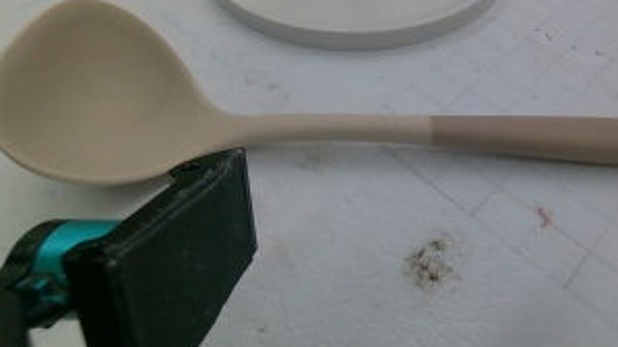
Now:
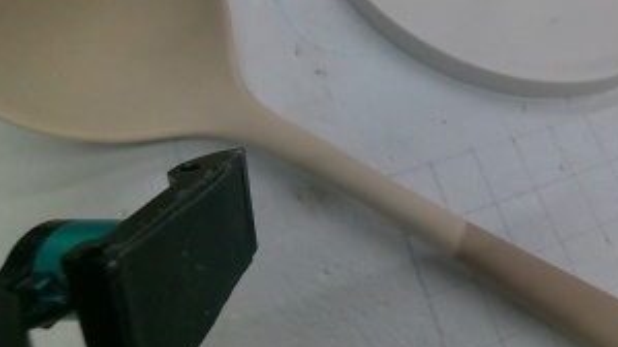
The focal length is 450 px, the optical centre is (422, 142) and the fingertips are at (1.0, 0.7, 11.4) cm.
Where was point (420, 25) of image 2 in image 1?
[329, 24]
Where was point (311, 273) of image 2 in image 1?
[336, 208]
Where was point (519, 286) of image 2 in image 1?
[488, 138]
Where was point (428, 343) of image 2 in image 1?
[447, 211]
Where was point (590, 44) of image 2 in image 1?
out of view
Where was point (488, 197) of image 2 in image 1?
[438, 107]
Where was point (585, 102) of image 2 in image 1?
[472, 26]
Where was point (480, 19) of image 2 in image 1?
[369, 5]
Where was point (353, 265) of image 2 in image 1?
[365, 189]
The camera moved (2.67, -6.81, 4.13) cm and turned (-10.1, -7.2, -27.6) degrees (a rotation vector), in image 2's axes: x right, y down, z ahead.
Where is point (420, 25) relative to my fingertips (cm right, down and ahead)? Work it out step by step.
Same point in image 1: (329, 24)
Lens distortion: small
Corrected for the turn = (329, 24) rotated by (10.1, 7.2, 27.6) degrees = (469, -80)
Shift in y = -80 − 25 = -105 px
Pixels from centre = -80 − 142 = -222 px
Depth = (focal length × move down − pixels from centre × move ahead) ÷ shift = (450 × (-6.81) − (-222) × 4.13) ÷ (-105) = (-3064.5 − (-916.86)) ÷ (-105) = -2147.64 ÷ (-105) = 20.5 cm
Right of the camera = (x − centre x) × depth ÷ focal length = (420 − 422) × 20.5 ÷ 450 = -0.1 cm
Down from the camera = (y − centre y) × depth ÷ focal length = (25 − 142) × 20.5 ÷ 450 = -5.3 cm
Offset = (right, down, depth) − fingertips = (-0.1, -5.3, 20.5) − (1.0, 0.7, 11.4) = (-1.1, -6.0, 9.1) cm
Between the fingers? no
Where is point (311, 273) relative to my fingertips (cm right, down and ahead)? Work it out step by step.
Same point in image 1: (336, 208)
Lens distortion: small
Corrected for the turn = (336, 208) rotated by (10.1, 7.2, 27.6) degrees = (390, 98)
Shift in y = 98 − 273 = -175 px
Pixels from centre = 98 − 142 = -44 px
Depth = (focal length × move down − pixels from centre × move ahead) ÷ shift = (450 × (-6.81) − (-44) × 4.13) ÷ (-175) = (-3064.5 − (-181.72)) ÷ (-175) = -2882.78 ÷ (-175) = 16.5 cm
Right of the camera = (x − centre x) × depth ÷ focal length = (311 − 422) × 16.5 ÷ 450 = -4.1 cm
Down from the camera = (y − centre y) × depth ÷ focal length = (273 − 142) × 16.5 ÷ 450 = 4.8 cm
Offset = (right, down, depth) − fingertips = (-4.1, 4.8, 16.5) − (1.0, 0.7, 11.4) = (-5.1, 4.1, 5.1) cm
Between the fingers? no
